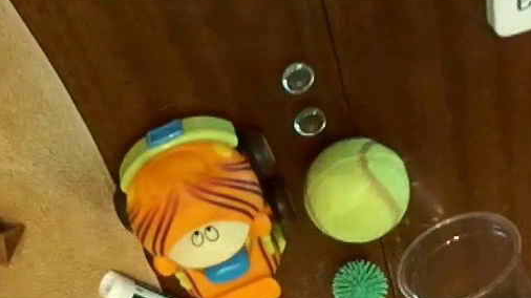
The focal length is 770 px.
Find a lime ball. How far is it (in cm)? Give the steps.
Location: (355, 191)
Opposite edges: (304, 190), (409, 190)
Span in pixels = 409 - 304 = 105 px
Physical span: about 6.1 cm
Depth = focal length * physical span / span in pixels = 770 * 6.1 / 105 = 44.7 cm
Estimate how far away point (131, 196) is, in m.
0.430
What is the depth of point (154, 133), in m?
0.437
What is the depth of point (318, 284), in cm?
56.1
